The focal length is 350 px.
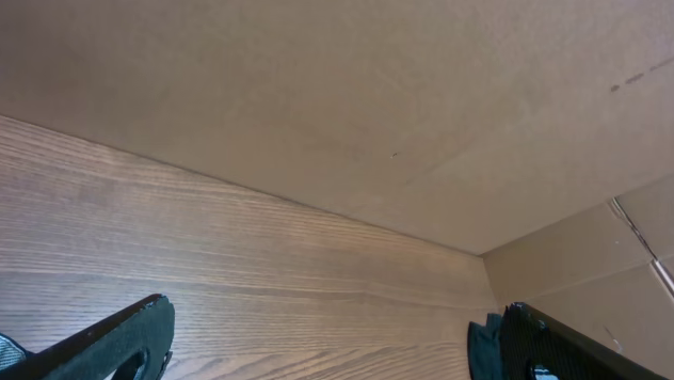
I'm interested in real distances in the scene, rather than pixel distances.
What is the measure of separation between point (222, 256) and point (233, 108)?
21.4cm

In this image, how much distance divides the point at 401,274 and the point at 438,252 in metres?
0.222

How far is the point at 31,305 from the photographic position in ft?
1.091

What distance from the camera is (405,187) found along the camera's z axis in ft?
2.157

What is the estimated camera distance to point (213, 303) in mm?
459

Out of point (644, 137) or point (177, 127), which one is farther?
point (644, 137)

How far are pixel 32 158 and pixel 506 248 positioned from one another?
119.3cm

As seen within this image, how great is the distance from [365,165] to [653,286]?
0.856 meters

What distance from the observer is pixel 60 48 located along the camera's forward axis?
31.4 cm

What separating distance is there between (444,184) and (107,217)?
54.8 centimetres

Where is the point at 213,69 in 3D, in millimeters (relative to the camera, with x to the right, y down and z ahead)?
(-127, -124, 357)

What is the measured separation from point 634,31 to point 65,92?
0.634 meters

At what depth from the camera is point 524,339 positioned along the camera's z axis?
0.083 meters

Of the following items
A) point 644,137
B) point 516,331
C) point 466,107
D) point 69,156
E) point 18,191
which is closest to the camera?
point 516,331

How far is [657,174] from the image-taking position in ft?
2.761

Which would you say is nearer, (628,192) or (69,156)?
(69,156)

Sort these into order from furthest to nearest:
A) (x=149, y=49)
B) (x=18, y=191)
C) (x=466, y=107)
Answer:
(x=466, y=107)
(x=18, y=191)
(x=149, y=49)

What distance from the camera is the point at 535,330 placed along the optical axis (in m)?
0.079

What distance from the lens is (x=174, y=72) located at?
35.3cm

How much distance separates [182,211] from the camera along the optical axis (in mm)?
481

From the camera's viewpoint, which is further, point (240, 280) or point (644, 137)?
point (644, 137)

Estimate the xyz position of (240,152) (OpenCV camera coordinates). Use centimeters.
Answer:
(-13.5, -5.3, 48.7)

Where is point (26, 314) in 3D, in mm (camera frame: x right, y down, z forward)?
(-295, 118, 328)
